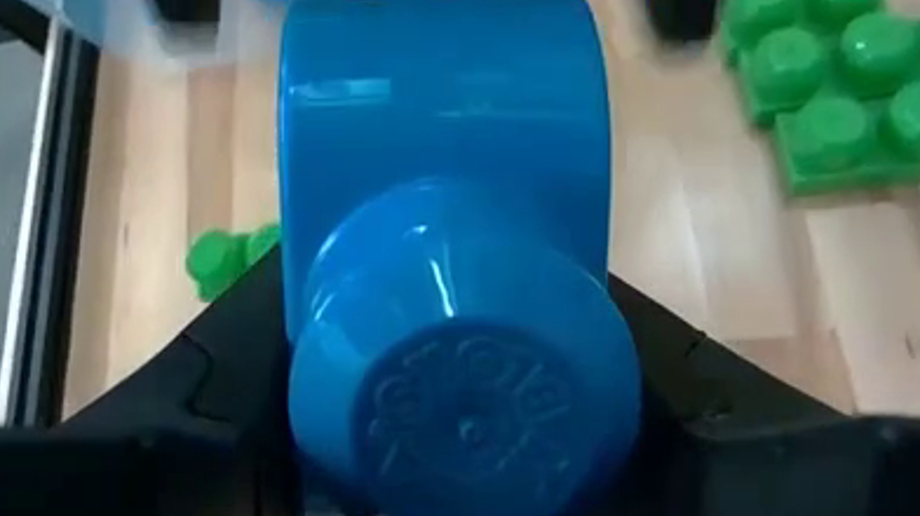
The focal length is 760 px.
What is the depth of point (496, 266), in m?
0.060
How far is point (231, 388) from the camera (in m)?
0.065
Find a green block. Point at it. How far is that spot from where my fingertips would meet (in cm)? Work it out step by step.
Where the fingertips would meet: pixel (420, 282), depth ≈ 11.0 cm
Green block: pixel (857, 144), depth ≈ 28.5 cm
Ahead = object depth - fingertip depth = 28.5 - 11.0 = 17.5 cm
Right of the fingertips ≈ 18.2 cm
Down from the fingertips ≈ -2.1 cm
Total distance = √(ahead² + right² + down²) = √(17.5² + 18.2² + (-2.1)²) = 25.3 cm
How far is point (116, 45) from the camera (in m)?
0.422
